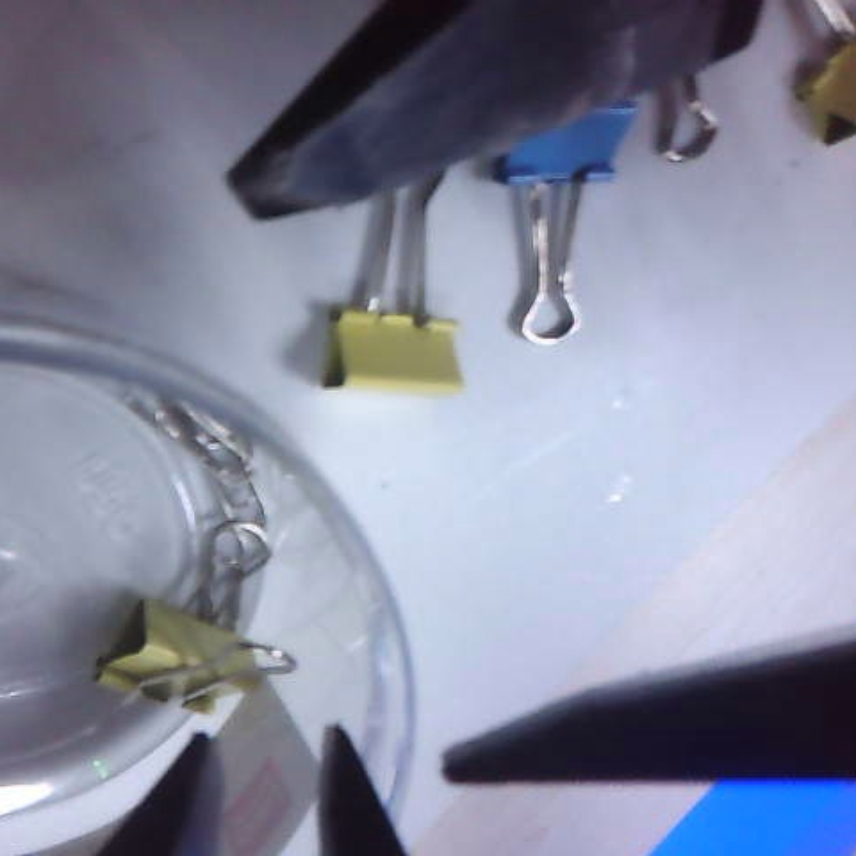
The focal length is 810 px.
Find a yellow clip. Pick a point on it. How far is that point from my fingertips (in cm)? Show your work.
Where the fingertips would meet: pixel (274, 754), depth ≈ 9.5 cm
Yellow clip: pixel (170, 655), depth ≈ 14.2 cm
Ahead = object depth - fingertip depth = 14.2 - 9.5 = 4.7 cm
Right of the fingertips ≈ -2.3 cm
Down from the fingertips ≈ 0.1 cm
Straight-line distance = √(ahead² + right² + down²) = √(4.7² + (-2.3)² + 0.1²) = 5.2 cm
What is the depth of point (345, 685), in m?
0.174
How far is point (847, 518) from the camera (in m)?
0.312
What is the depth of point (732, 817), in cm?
32.6
